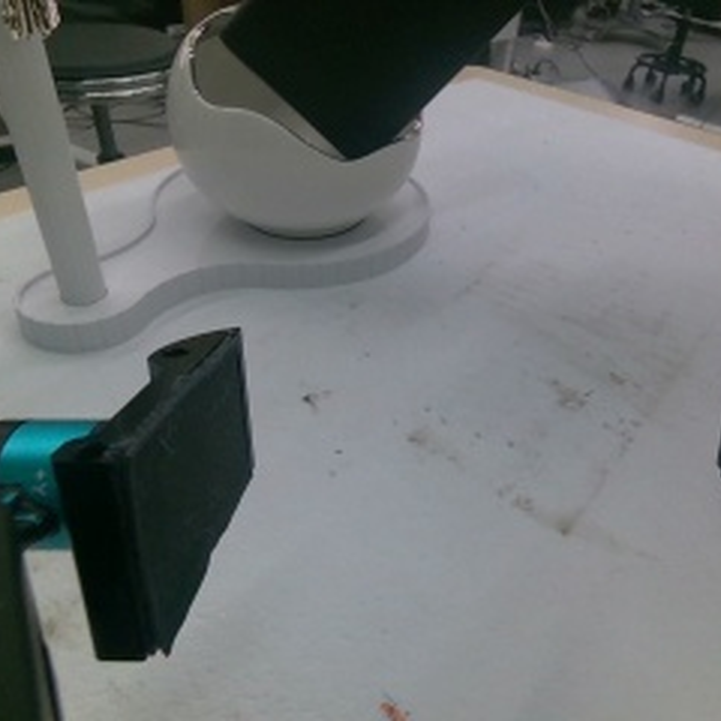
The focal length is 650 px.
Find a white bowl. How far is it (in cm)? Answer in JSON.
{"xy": [304, 193], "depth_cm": 33.3}
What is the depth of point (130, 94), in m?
1.088
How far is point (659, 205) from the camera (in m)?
0.493
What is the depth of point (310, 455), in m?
0.260
